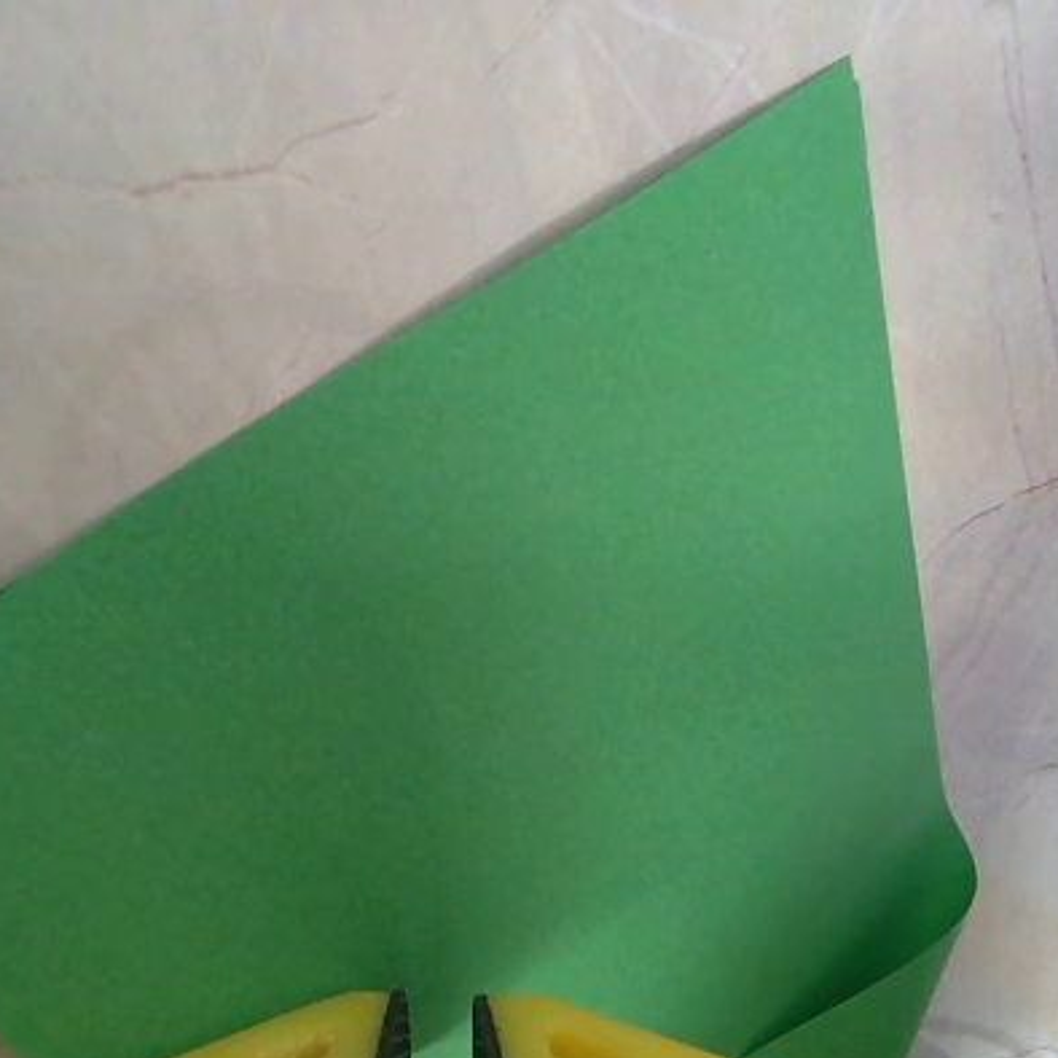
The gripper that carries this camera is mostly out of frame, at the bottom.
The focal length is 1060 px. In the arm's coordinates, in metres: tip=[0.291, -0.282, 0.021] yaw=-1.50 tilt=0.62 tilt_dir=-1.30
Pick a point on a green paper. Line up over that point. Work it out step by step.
Green paper: at (508, 672)
Where the gripper would land: (419, 1027)
Offset right in the image: about 0.008 m
Offset up in the image: about 0.033 m
Image right, in the arm's axes = (cos(yaw), sin(yaw)) = (cos(-1.50), sin(-1.50)) = (0.071, -0.997)
Image up, in the arm's axes = (-sin(yaw), cos(yaw)) = (0.997, 0.071)
Move = offset right * image right + offset up * image up = 0.008 * (0.071, -0.997) + 0.033 * (0.997, 0.071) = (0.033, -0.006) m
Goal = tip + move = (0.291, -0.282) + (0.033, -0.006) = (0.324, -0.288) m
Length of the move = sqrt(0.033^2 + (-0.006)^2) = 0.034 m
Lined up already (within 0.02 m)? 0.034 >= 0.02, so no
